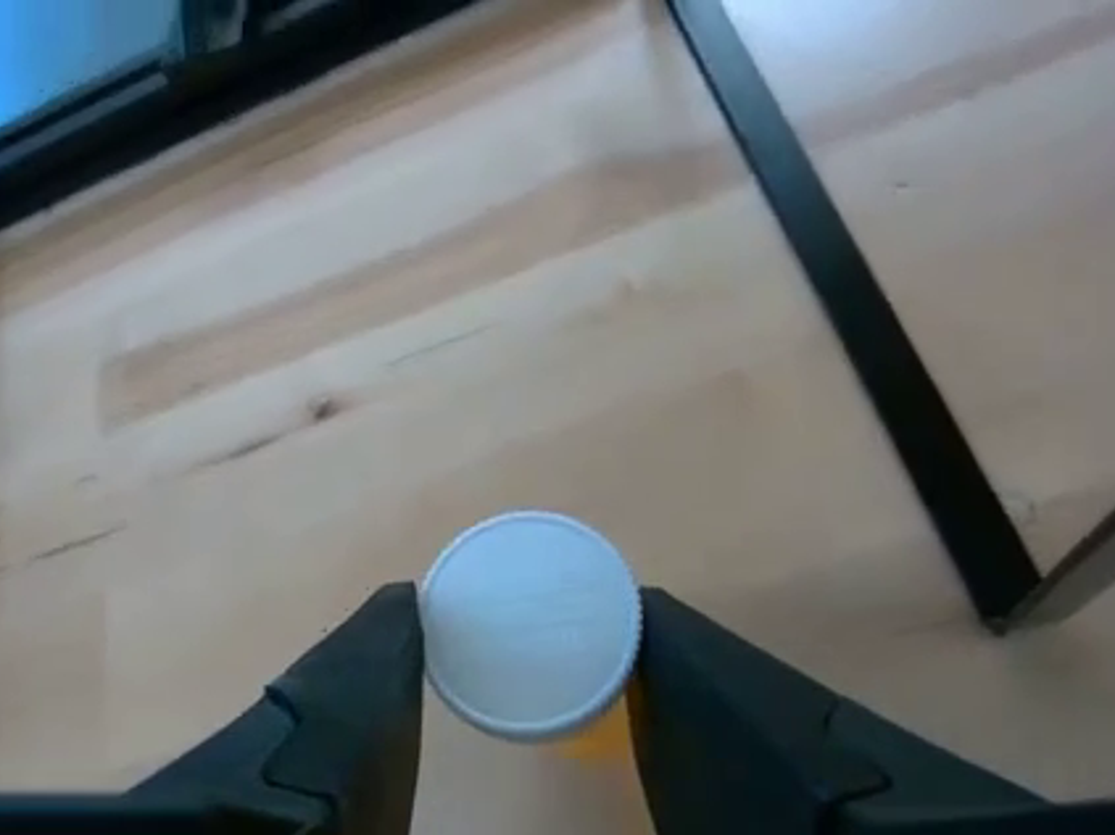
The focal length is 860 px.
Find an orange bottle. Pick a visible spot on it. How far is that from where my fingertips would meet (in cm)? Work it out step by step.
Where the fingertips would meet: at (538, 630), depth ~ 11.0 cm
Orange bottle: at (531, 628), depth ~ 9.8 cm
Ahead = object depth - fingertip depth = 9.8 - 11.0 = -1.2 cm
Right of the fingertips ~ -0.2 cm
Down from the fingertips ~ -0.2 cm
Distance = sqrt(ahead**2 + right**2 + down**2) = sqrt((-1.2)**2 + (-0.2)**2 + (-0.2)**2) = 1.2 cm
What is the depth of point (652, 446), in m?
0.178
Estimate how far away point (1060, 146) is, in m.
0.172
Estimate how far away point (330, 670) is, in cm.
7.9
